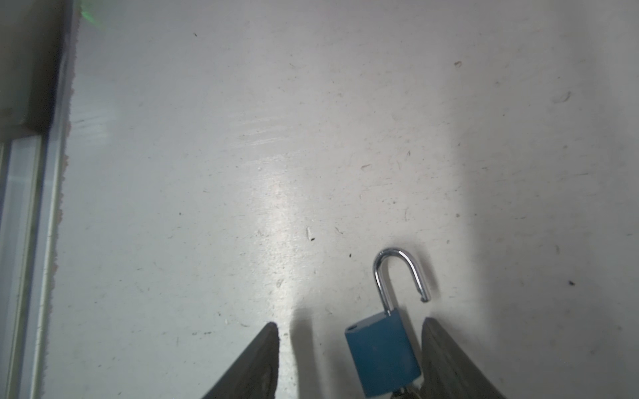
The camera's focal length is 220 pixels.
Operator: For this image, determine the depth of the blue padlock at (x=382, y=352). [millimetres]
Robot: Around 93 millimetres.
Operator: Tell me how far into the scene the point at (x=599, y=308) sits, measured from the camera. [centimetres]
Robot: The depth is 9.0 centimetres.
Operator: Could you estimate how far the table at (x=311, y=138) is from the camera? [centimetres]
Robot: Close to 11.7 centimetres.
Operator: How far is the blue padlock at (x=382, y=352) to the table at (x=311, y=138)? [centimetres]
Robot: approx 10.0 centimetres
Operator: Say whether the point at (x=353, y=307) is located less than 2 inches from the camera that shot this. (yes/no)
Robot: No.
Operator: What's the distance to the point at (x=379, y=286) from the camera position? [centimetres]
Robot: Estimated at 10.1 centimetres.
